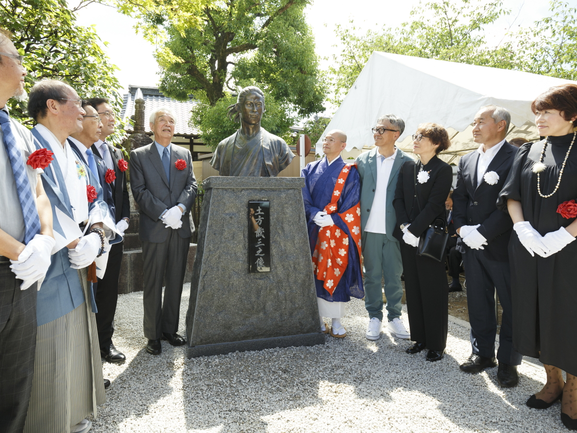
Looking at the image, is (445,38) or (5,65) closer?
(5,65)

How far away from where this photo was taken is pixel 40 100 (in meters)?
2.00

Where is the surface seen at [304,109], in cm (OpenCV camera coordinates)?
(44, -311, 1126)

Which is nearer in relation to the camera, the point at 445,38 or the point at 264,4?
the point at 264,4

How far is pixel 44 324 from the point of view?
1848 mm

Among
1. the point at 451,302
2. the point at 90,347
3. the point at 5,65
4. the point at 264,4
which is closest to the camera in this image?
the point at 5,65

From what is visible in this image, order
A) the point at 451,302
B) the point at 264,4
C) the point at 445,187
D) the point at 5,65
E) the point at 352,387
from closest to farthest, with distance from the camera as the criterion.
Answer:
the point at 5,65 < the point at 352,387 < the point at 445,187 < the point at 451,302 < the point at 264,4

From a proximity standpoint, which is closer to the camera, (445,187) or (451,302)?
(445,187)

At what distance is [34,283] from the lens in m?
1.68

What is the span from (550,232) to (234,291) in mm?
2319

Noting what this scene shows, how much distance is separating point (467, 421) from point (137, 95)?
660cm

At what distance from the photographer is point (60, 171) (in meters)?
1.99

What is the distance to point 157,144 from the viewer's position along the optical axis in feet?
11.5

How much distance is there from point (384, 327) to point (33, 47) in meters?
4.35

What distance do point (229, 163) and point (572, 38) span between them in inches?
307

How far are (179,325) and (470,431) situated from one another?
10.1ft

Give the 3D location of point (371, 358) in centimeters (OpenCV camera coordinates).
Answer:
(73, 126, 345)

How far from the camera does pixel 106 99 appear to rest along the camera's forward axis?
3349mm

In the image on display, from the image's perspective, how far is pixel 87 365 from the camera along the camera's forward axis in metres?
2.13

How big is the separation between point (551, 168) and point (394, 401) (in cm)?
185

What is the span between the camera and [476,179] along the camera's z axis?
10.7ft

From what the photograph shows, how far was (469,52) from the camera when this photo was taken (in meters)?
11.0

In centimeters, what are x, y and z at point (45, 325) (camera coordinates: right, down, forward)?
(-123, 55, 185)
